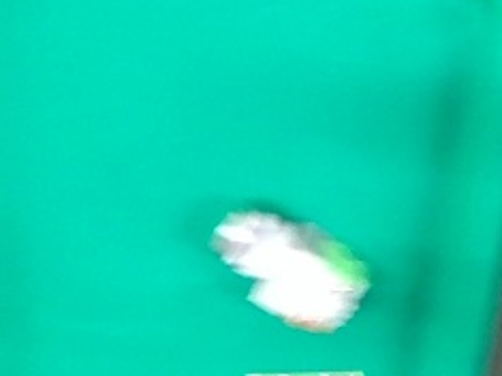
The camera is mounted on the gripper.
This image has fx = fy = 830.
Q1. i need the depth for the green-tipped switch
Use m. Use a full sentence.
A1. The green-tipped switch is at a depth of 0.35 m.

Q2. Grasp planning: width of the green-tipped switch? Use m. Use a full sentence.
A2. The breadth of the green-tipped switch is about 0.04 m.

